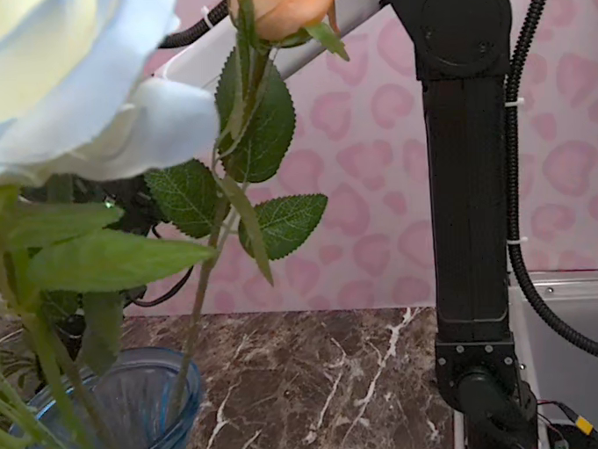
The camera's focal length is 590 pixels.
Which is farther from the spot the photo was taken from, the spot at x=583, y=300 or the spot at x=441, y=380? Reply in plain English.
=> In this photo, of the spot at x=583, y=300 and the spot at x=441, y=380, the more distant one is the spot at x=583, y=300.
Which is farther from the spot the photo was taken from, the spot at x=347, y=97 or the spot at x=594, y=32? Reply in plain English.
=> In this photo, of the spot at x=347, y=97 and the spot at x=594, y=32, the more distant one is the spot at x=347, y=97.
Which is farther from the spot the photo was taken from, the spot at x=261, y=248 or the spot at x=443, y=292? Reply in plain English.
=> In this photo, of the spot at x=261, y=248 and the spot at x=443, y=292, the more distant one is the spot at x=443, y=292.
Quick one: depth of the spot at x=274, y=230? I need it in millimetres. Reply in plain English.
=> In this image, the depth of the spot at x=274, y=230 is roughly 307 mm.
